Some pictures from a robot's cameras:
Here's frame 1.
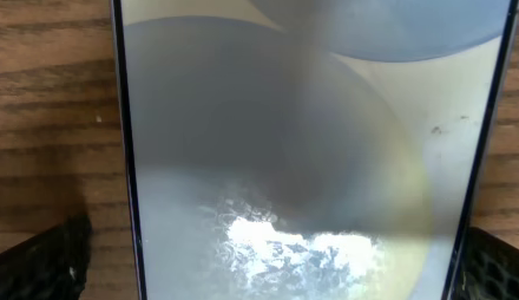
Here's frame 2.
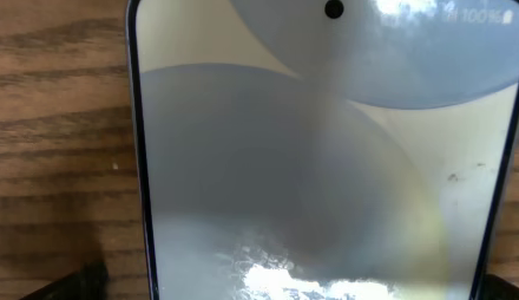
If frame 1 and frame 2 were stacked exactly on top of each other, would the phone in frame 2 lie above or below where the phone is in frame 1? Below
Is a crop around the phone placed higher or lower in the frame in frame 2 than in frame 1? Lower
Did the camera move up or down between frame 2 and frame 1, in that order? Down
